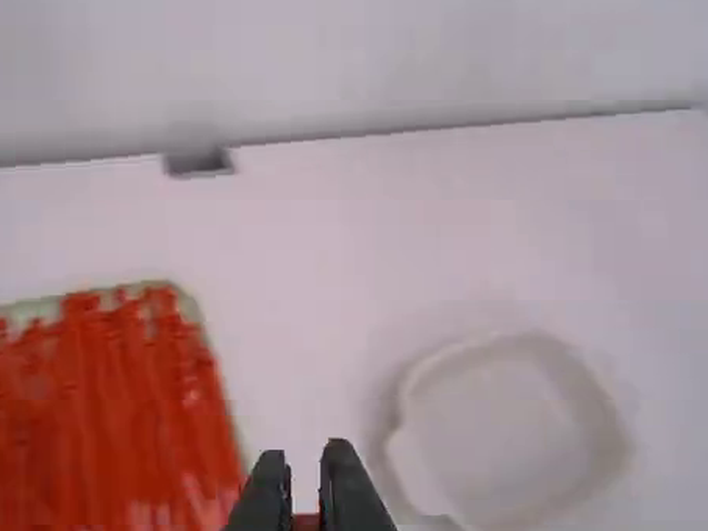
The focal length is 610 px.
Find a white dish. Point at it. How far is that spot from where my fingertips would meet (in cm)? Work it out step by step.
Where the fingertips would meet: at (307, 477), depth ≈ 9.5 cm
White dish: at (502, 430), depth ≈ 49.1 cm
Forward = object depth - fingertip depth = 49.1 - 9.5 = 39.6 cm
Right of the fingertips ≈ 16.0 cm
Down from the fingertips ≈ 10.7 cm
Distance = sqrt(forward^2 + right^2 + down^2) = sqrt(39.6^2 + 16.0^2 + 10.7^2) = 44.0 cm
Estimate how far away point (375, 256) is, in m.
0.556
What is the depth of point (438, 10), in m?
0.554
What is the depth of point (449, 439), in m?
0.472
